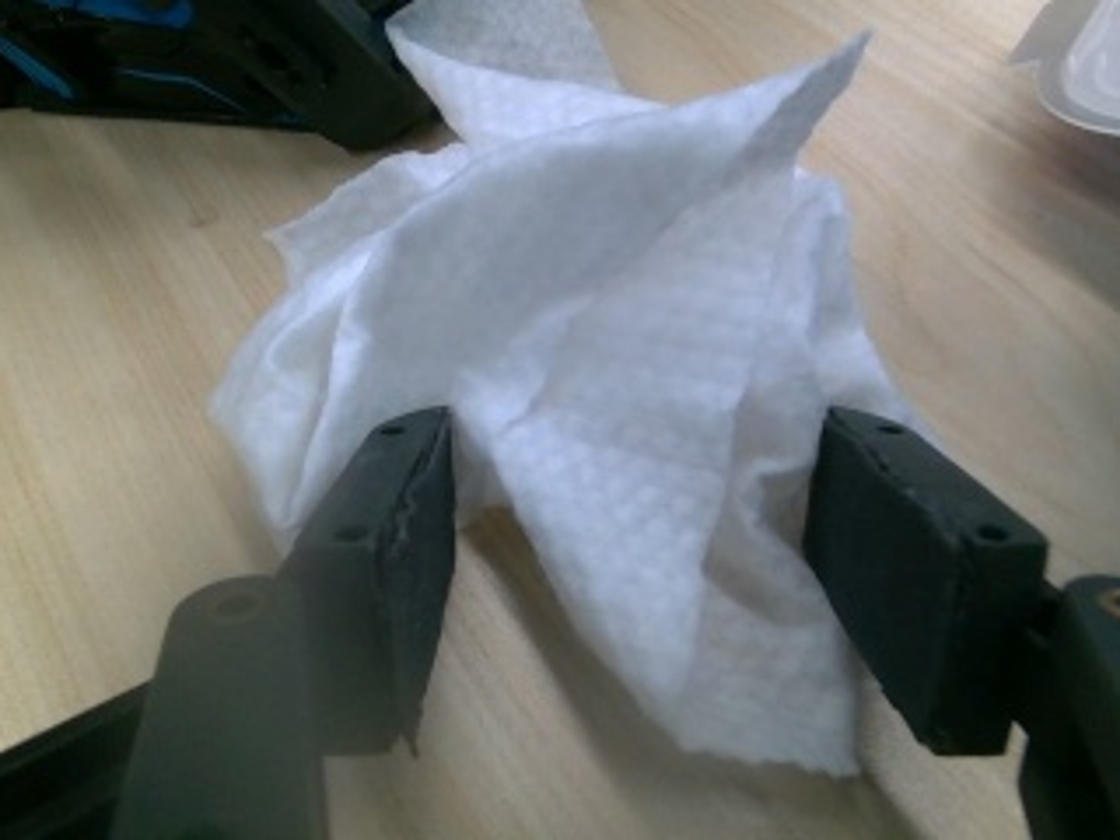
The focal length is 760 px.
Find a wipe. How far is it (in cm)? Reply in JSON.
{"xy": [614, 316], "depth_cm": 8.9}
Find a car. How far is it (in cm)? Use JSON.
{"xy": [89, 57], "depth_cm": 15.2}
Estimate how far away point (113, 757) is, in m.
0.060
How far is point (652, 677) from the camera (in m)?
0.080
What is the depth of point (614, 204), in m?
0.088
